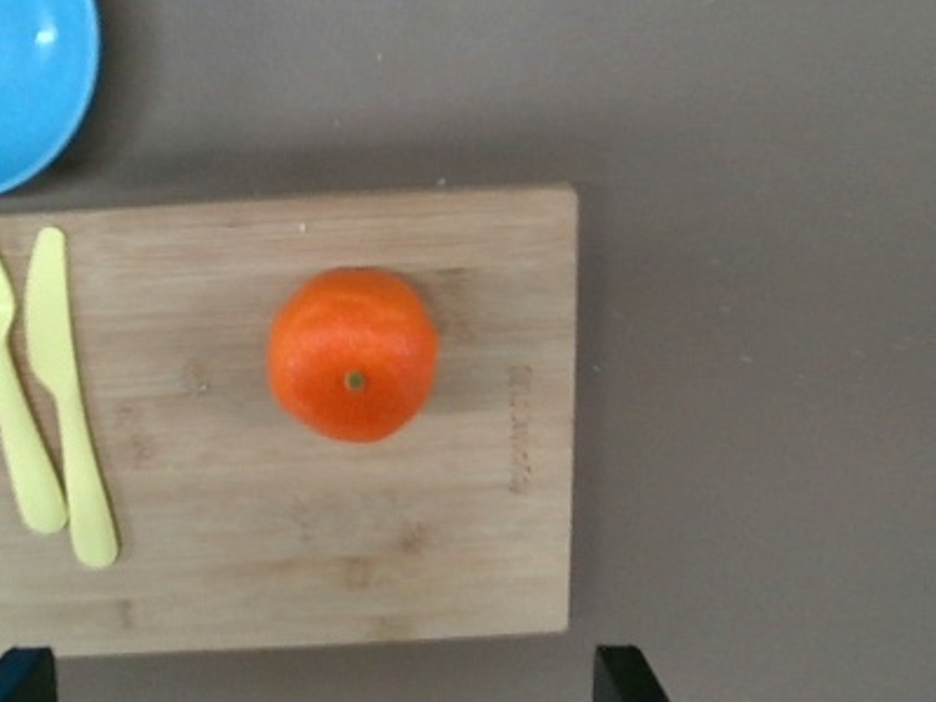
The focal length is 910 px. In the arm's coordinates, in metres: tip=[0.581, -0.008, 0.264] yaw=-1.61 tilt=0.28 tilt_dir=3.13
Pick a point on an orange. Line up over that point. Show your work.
Orange: pixel (355, 341)
Where the gripper would land: (356, 248)
Offset right in the image ≈ 0.000 m
Offset up in the image ≈ -0.021 m
Image right, in the arm's axes = (cos(yaw), sin(yaw)) = (cos(-1.61), sin(-1.61)) = (-0.039, -0.999)
Image up, in the arm's axes = (-sin(yaw), cos(yaw)) = (0.999, -0.039)
Move = offset right × image right + offset up × image up = 0.000 × (-0.039, -0.999) + (-0.021) × (0.999, -0.039) = (-0.021, 0.001) m
New position = tip + move = (0.581, -0.008) + (-0.021, 0.001) = (0.560, -0.007) m
Length of the move = √((-0.021)² + 0.001²) = 0.021 m
Lined up before moving (within 0.02 m)? 0.021 ≥ 0.02, so no
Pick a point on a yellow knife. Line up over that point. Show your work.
Yellow knife: pixel (45, 299)
Where the gripper would land: (356, 248)
Offset right in the image ≈ -0.142 m
Offset up in the image ≈ -0.020 m
Image right, in the arm's axes = (cos(yaw), sin(yaw)) = (cos(-1.61), sin(-1.61)) = (-0.039, -0.999)
Image up, in the arm's axes = (-sin(yaw), cos(yaw)) = (0.999, -0.039)
Move = offset right × image right + offset up × image up = -0.142 × (-0.039, -0.999) + (-0.020) × (0.999, -0.039) = (-0.014, 0.143) m
New position = tip + move = (0.581, -0.008) + (-0.014, 0.143) = (0.567, 0.135) m
Length of the move = √((-0.014)² + 0.143²) = 0.144 m
Lined up before moving (within 0.02 m)? 0.144 ≥ 0.02, so no
